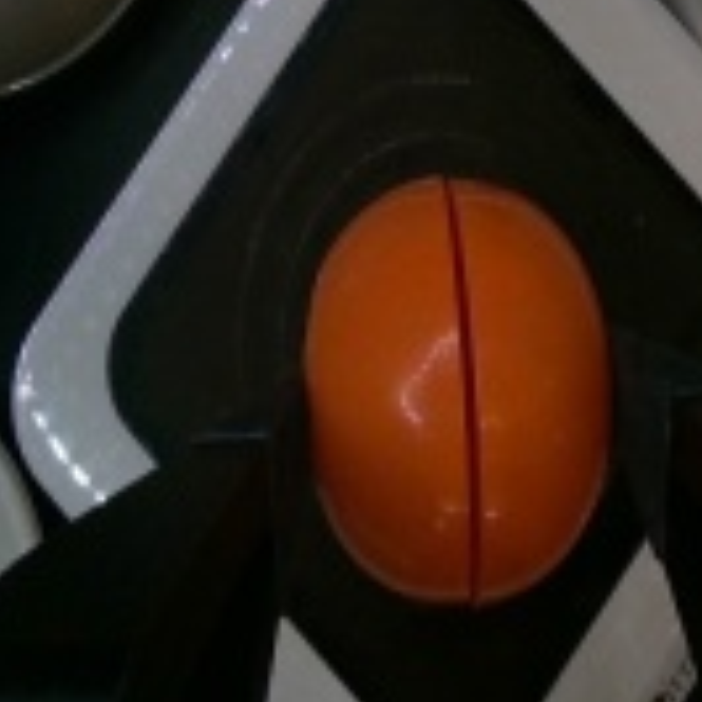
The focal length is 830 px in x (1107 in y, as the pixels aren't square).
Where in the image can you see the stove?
[166, 324]

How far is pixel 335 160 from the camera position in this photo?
0.191 meters

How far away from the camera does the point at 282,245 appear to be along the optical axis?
194 millimetres

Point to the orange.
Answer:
(456, 387)

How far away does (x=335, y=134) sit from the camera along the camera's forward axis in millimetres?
191

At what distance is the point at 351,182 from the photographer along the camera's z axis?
0.191 m
